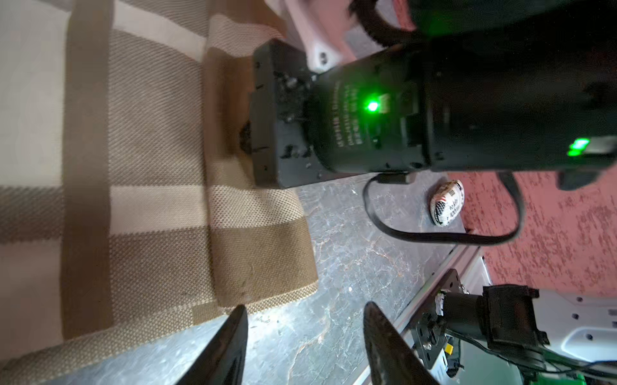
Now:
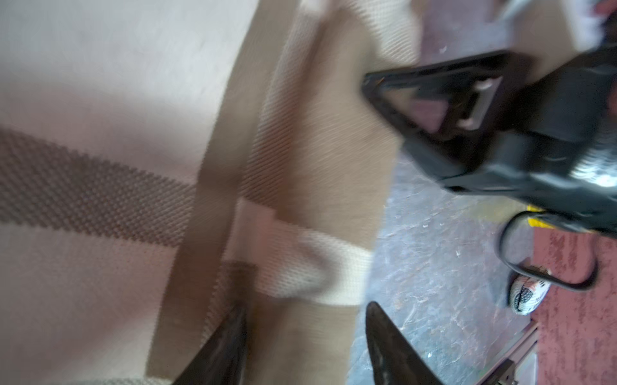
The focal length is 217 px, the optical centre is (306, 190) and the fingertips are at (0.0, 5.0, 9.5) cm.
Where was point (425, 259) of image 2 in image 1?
[313, 205]
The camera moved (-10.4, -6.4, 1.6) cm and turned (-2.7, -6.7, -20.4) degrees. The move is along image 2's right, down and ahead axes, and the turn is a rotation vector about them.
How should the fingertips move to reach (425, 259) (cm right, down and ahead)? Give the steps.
Match in image 1: (313, 205)
Lens distortion: small
Corrected for the turn = (313, 205) rotated by (2.7, 6.7, 20.4) degrees = (334, 201)
Parallax in x = 334 - 425 = -91 px
Pixels from centre = 334 - 306 = 28 px
Depth = (focal length * move right - pixels from centre * move ahead) / parallax = (217 * (-10.4) - 28 * 1.6) / (-91) = (-2256.8 - 44.8) / (-91) = -2301.6 / (-91) = 25.3 cm
Right of the camera ~ 13.9 cm
Down from the camera ~ 7.6 cm
From the fingertips = (right, down, depth) - fingertips = (13.9, 7.6, 25.3) - (0.0, 5.0, 9.5) = (13.9, 2.6, 15.8) cm
Would closing now pinch that exact spot? no
